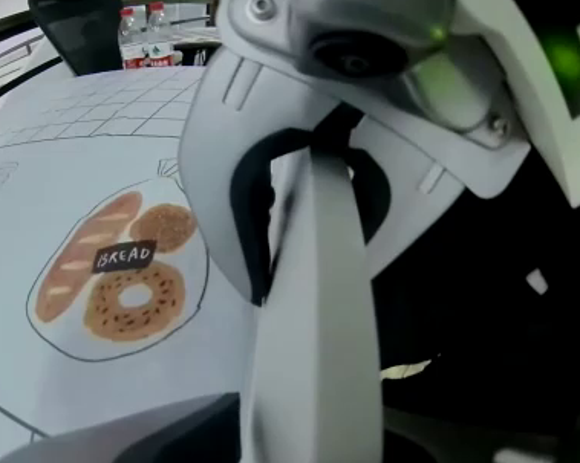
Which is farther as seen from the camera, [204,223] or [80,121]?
[80,121]

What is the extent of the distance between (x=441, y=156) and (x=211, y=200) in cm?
9.8

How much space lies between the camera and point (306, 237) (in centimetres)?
7.1

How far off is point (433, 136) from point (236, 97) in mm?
74

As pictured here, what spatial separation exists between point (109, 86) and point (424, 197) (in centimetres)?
58.8

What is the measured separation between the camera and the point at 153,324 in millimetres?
113

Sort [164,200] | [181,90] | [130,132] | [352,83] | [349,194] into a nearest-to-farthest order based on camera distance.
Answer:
[352,83] → [349,194] → [164,200] → [130,132] → [181,90]

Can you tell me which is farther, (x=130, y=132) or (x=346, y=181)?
(x=130, y=132)

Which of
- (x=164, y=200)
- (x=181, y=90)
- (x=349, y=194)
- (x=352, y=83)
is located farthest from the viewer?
(x=181, y=90)

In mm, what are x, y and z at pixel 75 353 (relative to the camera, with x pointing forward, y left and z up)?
(88, 126, -66)

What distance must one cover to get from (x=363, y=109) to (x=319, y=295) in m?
0.068

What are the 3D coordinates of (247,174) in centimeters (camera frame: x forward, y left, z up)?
(9.5, 1.7, 2.4)

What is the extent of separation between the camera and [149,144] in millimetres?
234

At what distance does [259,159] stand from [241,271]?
0.184ft

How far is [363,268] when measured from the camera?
2.92 inches

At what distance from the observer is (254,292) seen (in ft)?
0.400

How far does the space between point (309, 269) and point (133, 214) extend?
168 mm

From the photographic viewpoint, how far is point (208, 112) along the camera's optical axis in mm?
81

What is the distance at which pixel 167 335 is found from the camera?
0.366 feet

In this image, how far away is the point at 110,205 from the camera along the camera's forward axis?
0.544 ft

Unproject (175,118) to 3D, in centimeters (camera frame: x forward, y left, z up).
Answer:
(28.4, 14.9, 15.9)

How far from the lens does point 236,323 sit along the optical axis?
0.127 metres

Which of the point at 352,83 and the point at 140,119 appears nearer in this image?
the point at 352,83
